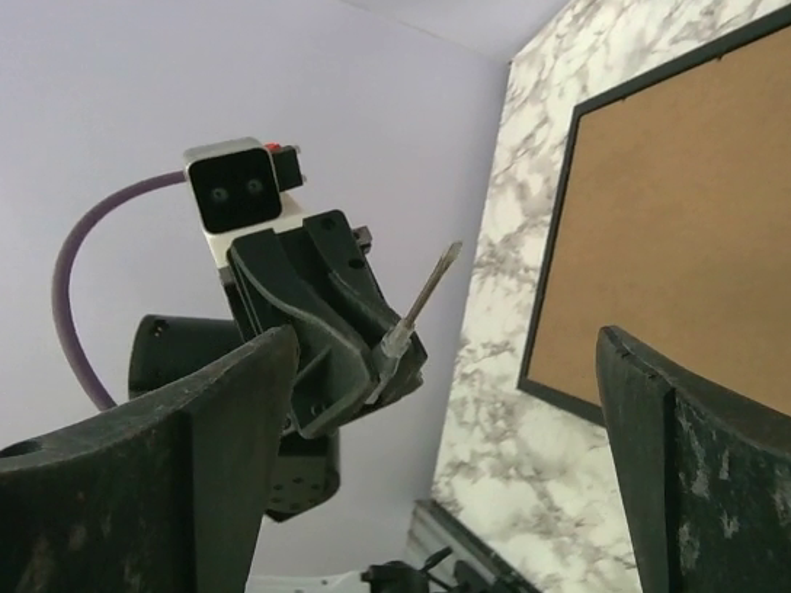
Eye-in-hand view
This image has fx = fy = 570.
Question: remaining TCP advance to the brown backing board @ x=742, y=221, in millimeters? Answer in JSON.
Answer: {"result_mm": 204}

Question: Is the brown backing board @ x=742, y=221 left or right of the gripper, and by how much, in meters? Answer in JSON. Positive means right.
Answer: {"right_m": 0.202}

